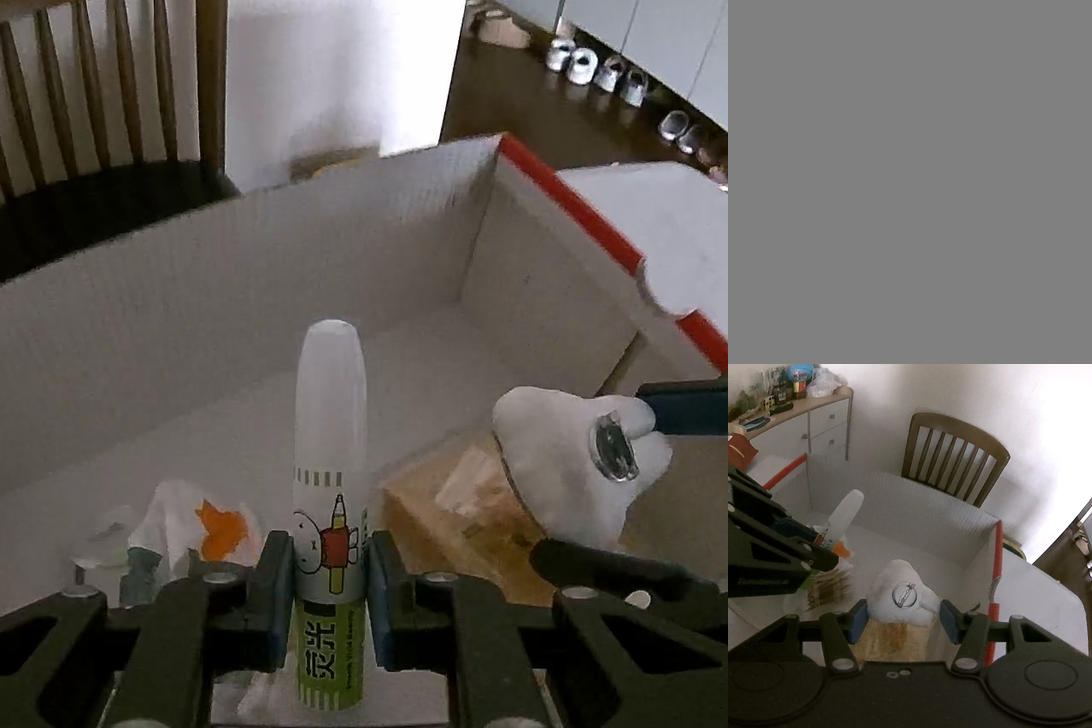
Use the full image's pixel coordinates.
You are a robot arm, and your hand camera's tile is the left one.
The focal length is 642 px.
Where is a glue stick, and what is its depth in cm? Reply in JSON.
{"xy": [329, 508], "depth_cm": 13.7}
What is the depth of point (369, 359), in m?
0.314
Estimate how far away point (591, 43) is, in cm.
208.0
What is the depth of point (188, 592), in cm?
9.7
